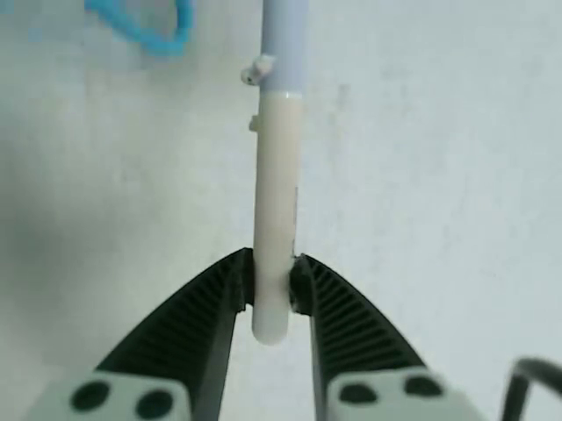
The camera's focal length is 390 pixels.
Operator: Depth of the spot at pixel 337,409 from the viewer in cm?
Robot: I'd estimate 7.2 centimeters.
Operator: Depth of the spot at pixel 289,241 from the viewer in cm?
Robot: I'd estimate 13.1 centimeters.
Operator: Depth of the spot at pixel 255,105 from the viewer in cm?
Robot: I'd estimate 19.5 centimeters.
Operator: Depth of the spot at pixel 57,54 from the viewer in cm?
Robot: I'd estimate 18.8 centimeters.
Operator: Depth of the spot at pixel 314,119 from the viewer in cm?
Robot: I'd estimate 19.8 centimeters.
Operator: Depth of the spot at pixel 407,352 from the viewer in cm?
Robot: I'd estimate 8.9 centimeters.
Operator: In this picture, how far from the camera is the spot at pixel 51,143 in cm?
Robot: Looks like 20.4 centimeters.
